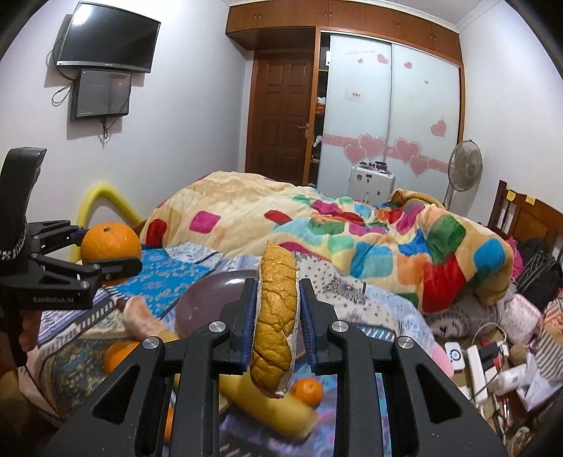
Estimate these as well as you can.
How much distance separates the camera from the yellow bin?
No yellow bin in view, so I can't say.
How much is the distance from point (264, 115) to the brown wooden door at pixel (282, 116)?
0.23 m
